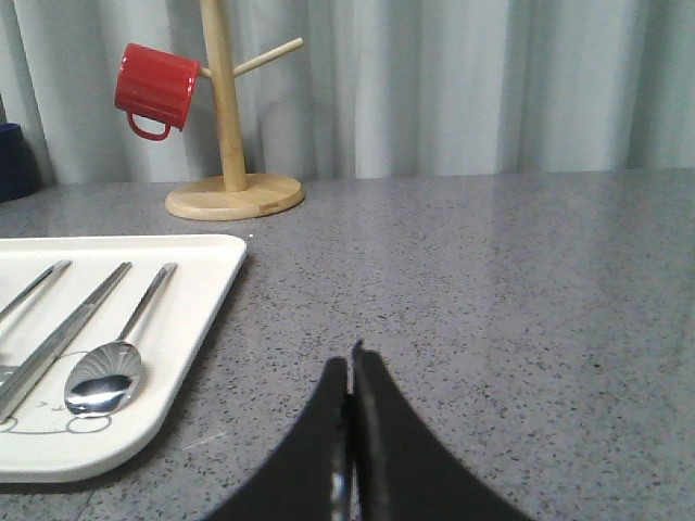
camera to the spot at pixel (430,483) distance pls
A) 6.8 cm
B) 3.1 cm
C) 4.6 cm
A)
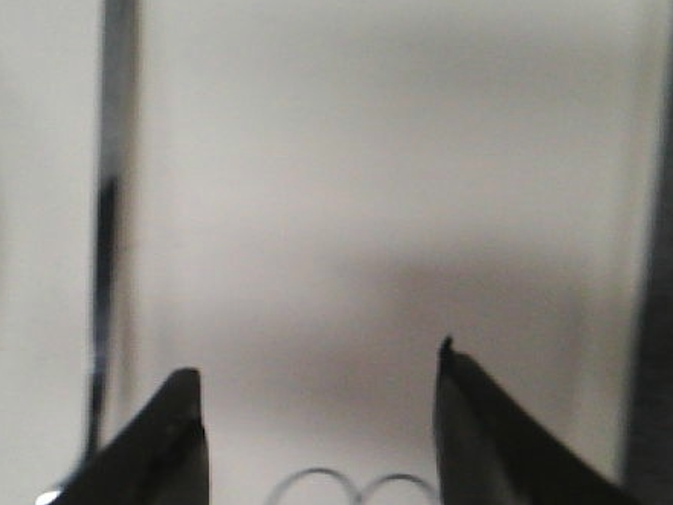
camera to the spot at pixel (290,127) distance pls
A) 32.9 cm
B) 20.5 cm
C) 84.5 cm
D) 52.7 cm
B)
